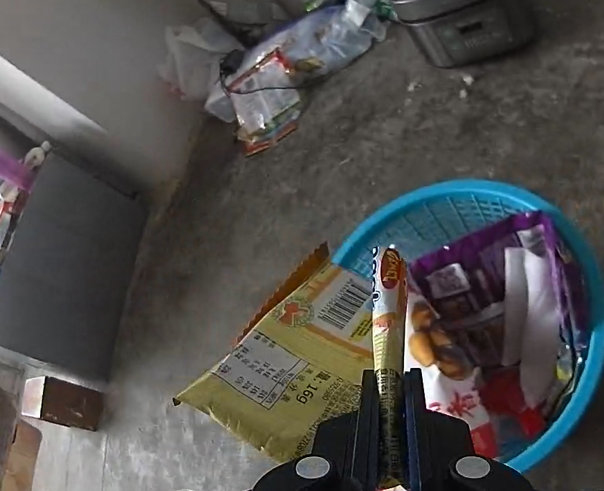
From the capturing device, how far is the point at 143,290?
113.4 cm

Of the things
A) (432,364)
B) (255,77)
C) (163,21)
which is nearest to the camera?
(432,364)

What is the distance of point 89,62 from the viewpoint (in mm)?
1052

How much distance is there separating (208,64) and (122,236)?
0.569 metres

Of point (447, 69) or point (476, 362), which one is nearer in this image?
point (476, 362)

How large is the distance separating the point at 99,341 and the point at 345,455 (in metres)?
1.202

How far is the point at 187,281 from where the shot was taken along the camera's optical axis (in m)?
0.986

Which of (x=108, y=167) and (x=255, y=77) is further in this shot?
(x=108, y=167)

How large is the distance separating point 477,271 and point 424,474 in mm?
266

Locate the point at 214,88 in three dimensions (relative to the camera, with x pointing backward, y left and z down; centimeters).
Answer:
(-113.9, 26.3, -44.4)

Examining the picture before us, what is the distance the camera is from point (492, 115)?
2.035ft

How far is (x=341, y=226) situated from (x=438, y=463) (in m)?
0.654

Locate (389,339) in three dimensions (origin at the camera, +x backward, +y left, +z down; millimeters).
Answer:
(-117, -25, 27)

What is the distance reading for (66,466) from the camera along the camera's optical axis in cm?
115.7

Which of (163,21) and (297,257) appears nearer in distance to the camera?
(297,257)

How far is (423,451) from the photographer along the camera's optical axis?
78mm

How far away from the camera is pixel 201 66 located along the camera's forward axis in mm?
1178

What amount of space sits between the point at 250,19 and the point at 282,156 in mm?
586

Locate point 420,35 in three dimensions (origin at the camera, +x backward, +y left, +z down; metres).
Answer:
(-0.659, -0.187, -0.372)

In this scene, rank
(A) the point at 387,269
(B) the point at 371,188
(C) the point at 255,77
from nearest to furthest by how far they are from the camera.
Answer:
(A) the point at 387,269, (B) the point at 371,188, (C) the point at 255,77

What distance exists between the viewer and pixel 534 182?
52.1 cm

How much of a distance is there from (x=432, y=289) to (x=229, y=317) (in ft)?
1.856

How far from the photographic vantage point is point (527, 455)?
0.217 m
